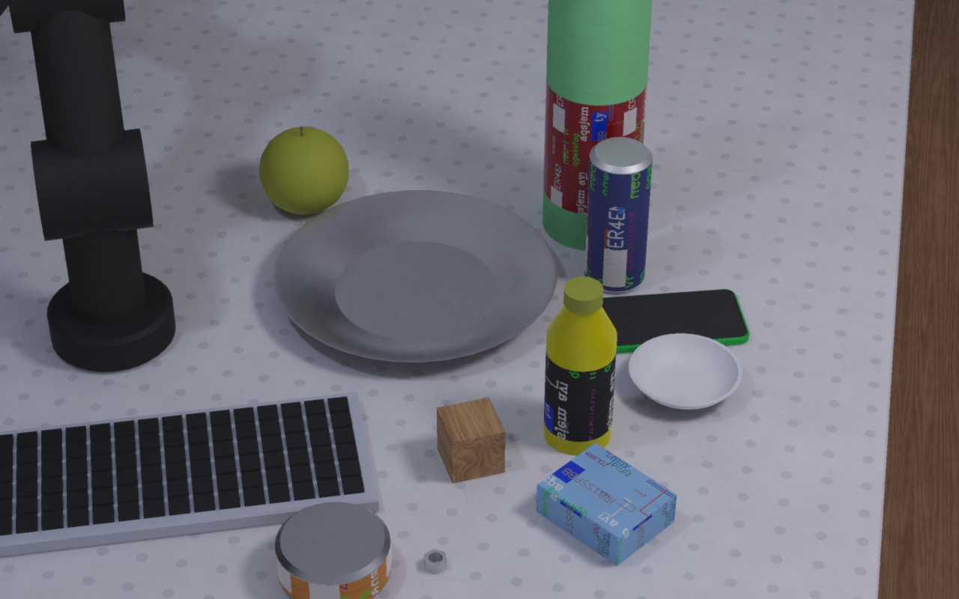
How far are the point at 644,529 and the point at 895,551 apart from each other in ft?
4.441

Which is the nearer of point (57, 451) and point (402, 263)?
point (57, 451)

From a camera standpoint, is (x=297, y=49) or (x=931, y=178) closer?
(x=297, y=49)

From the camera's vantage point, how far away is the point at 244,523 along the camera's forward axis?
1521mm

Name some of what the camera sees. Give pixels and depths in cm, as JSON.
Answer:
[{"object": "can", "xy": [618, 213], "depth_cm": 169.7}, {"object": "keyboard", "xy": [180, 472], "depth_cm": 154.9}]

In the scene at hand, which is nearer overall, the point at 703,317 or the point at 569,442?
the point at 569,442

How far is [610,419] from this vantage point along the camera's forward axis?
1.587m

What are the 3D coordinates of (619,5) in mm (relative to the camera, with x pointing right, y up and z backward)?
(116, 244, -1659)

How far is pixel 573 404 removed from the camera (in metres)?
1.557

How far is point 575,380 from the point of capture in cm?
154.2

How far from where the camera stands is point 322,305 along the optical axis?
1727mm

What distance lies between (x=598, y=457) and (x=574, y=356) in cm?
8.3

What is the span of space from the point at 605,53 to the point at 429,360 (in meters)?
0.297

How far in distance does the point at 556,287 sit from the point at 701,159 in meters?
0.247

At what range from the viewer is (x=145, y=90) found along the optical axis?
79.28 inches

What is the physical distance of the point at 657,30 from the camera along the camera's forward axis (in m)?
2.109

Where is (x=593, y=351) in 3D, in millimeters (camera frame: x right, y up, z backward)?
(87, -40, -1527)

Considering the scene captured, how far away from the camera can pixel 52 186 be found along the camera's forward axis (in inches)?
61.70
